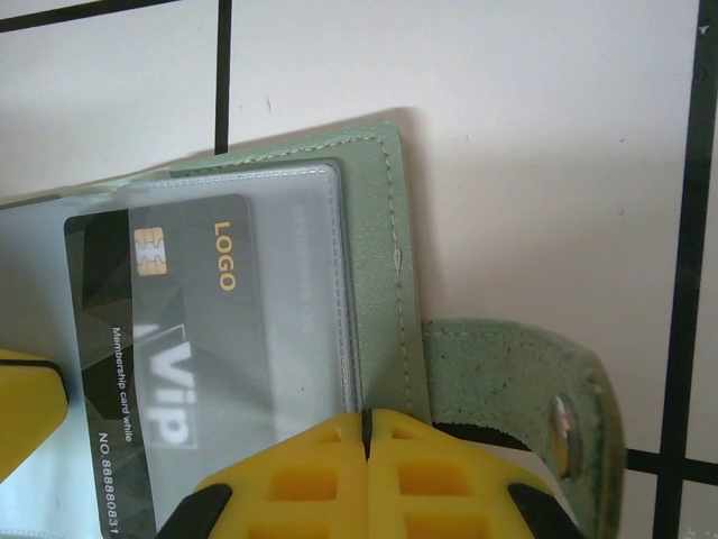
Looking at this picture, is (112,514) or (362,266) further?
(112,514)

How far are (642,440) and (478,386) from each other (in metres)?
0.03

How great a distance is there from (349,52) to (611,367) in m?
0.09

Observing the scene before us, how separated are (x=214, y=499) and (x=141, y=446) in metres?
0.06

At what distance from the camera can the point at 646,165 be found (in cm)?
8.0

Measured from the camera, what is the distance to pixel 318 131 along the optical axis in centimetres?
10.1

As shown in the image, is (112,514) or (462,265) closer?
(462,265)

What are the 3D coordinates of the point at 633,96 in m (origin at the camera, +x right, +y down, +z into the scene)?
(0.050, -0.032, 0.080)

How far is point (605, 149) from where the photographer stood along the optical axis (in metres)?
0.08

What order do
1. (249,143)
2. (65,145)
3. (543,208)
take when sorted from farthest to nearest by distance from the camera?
(65,145) → (249,143) → (543,208)

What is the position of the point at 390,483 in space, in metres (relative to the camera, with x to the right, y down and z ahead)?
(0.005, 0.030, 0.063)

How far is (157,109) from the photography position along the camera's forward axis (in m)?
0.12

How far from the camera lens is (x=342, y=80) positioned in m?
0.10

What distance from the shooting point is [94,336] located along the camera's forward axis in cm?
11.4

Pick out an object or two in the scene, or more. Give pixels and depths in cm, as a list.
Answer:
- metal snap [562,436]: 8.5 cm

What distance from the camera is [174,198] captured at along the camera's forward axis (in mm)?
103

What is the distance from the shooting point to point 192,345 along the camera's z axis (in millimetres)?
103

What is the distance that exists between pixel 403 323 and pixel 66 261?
91mm
